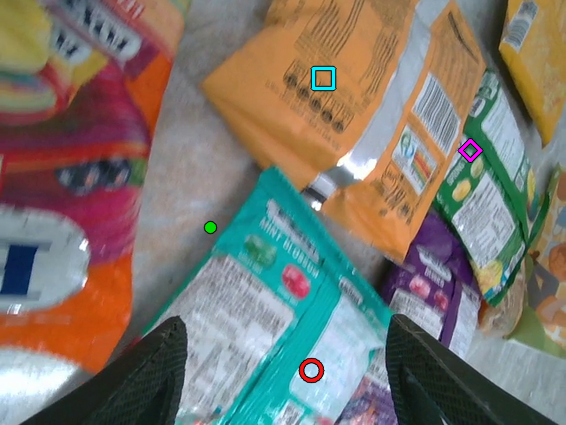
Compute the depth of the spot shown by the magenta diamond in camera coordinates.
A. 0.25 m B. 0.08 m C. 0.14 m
A.

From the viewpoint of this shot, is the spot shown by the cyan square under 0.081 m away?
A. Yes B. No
B.

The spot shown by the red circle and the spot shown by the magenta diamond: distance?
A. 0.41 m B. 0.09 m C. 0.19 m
C.

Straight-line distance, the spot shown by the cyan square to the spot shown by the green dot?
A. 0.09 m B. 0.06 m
A.

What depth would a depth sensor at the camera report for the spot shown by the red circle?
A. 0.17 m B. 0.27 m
A.

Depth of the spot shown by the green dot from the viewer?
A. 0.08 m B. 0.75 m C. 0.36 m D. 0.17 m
D.

